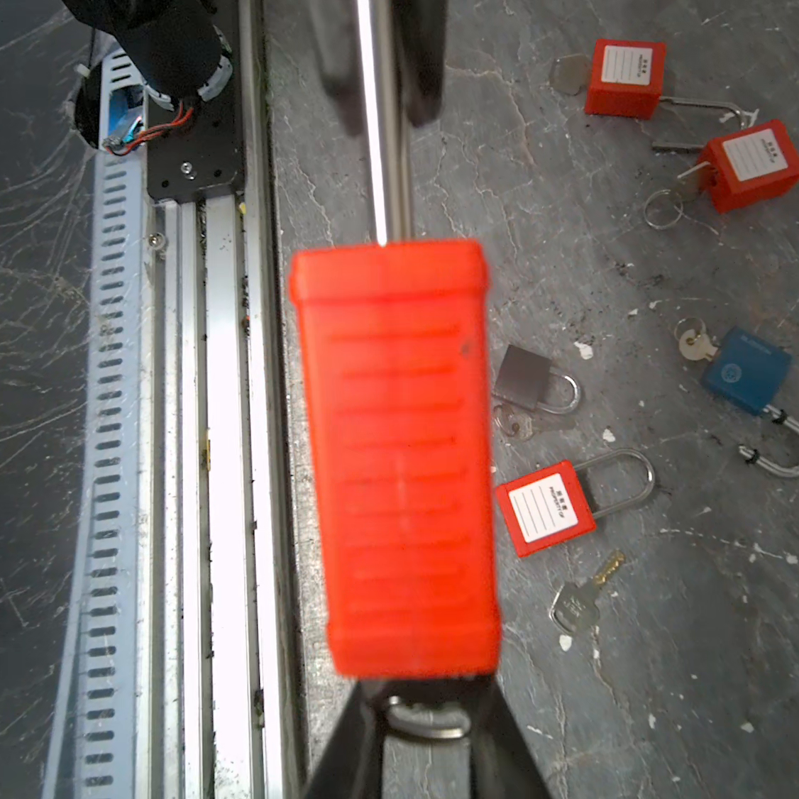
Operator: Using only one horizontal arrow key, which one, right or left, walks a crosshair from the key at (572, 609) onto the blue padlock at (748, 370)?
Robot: right
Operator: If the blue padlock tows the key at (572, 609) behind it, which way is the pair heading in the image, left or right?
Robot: right
